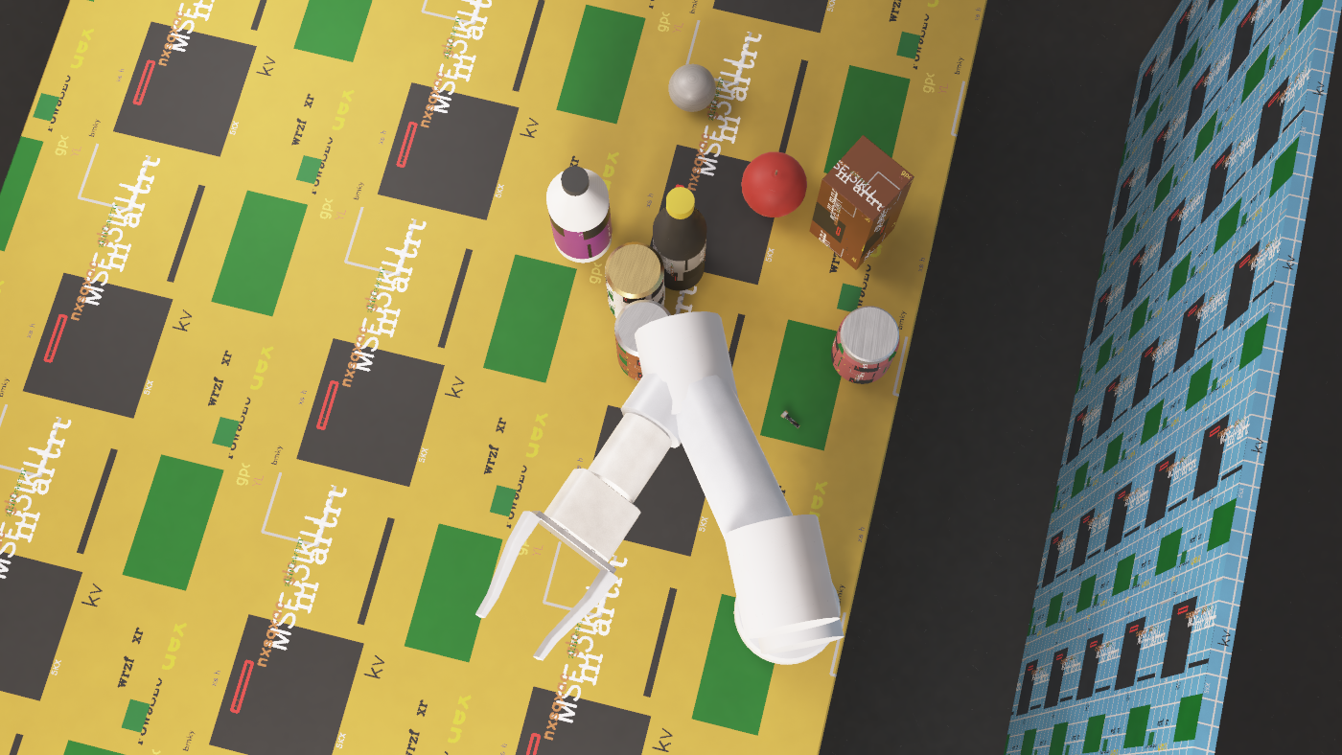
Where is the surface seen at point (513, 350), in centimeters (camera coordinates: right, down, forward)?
(-18.4, -3.2, 203.0)

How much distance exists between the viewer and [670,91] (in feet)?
6.790

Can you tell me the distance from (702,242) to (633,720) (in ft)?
1.753

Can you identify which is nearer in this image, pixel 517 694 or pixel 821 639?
pixel 821 639

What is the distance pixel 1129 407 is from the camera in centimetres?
225.5

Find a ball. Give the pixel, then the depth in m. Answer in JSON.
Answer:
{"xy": [692, 87], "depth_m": 2.051}

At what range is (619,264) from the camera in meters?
1.928

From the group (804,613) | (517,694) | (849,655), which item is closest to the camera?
(804,613)

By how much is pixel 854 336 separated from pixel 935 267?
0.835 metres

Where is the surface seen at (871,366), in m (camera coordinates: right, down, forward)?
(0.224, -0.012, 1.942)

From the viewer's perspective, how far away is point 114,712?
6.333 ft

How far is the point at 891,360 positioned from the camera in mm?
1970

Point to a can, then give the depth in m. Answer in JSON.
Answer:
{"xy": [634, 276], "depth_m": 1.925}

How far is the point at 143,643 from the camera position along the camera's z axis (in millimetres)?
1948

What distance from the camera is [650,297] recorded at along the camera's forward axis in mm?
1935

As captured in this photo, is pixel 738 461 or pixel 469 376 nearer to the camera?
pixel 738 461

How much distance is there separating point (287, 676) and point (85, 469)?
33.8 centimetres

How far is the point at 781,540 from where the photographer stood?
1.576 m

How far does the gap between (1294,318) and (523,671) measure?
4.708 ft
